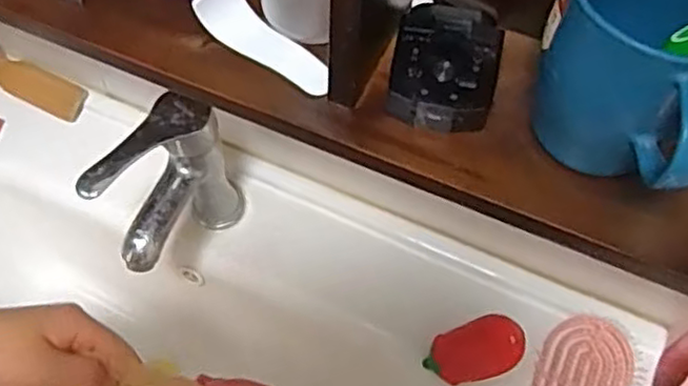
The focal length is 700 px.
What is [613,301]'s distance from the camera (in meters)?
0.621

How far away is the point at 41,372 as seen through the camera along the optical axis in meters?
0.385

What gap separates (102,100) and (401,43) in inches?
17.14

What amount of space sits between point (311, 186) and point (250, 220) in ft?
0.218

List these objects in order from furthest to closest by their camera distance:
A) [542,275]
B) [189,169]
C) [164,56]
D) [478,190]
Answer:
1. [542,275]
2. [189,169]
3. [164,56]
4. [478,190]

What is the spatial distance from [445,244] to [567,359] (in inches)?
5.56

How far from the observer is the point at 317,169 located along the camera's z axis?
673 millimetres

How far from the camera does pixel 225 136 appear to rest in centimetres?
67.3

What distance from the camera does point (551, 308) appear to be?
623 mm

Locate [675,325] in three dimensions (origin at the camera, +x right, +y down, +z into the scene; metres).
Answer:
(0.277, 0.112, 0.612)

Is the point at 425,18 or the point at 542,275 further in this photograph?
the point at 542,275

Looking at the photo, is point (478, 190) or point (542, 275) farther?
point (542, 275)

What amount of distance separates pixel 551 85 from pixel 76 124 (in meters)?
0.520

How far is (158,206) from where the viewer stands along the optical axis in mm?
533

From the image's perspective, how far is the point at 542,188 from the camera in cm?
36.4

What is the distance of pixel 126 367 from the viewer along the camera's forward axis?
16.84 inches

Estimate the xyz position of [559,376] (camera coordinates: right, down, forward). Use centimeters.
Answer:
(17.6, 15.1, 59.1)

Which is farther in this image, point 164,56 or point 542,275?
point 542,275

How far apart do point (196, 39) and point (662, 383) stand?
50.4 cm

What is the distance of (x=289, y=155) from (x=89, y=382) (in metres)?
0.320

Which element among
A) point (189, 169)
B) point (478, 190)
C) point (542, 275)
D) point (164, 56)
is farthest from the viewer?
point (542, 275)

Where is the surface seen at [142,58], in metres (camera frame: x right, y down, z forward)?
(-0.117, -0.077, 0.398)

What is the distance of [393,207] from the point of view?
66.1 centimetres
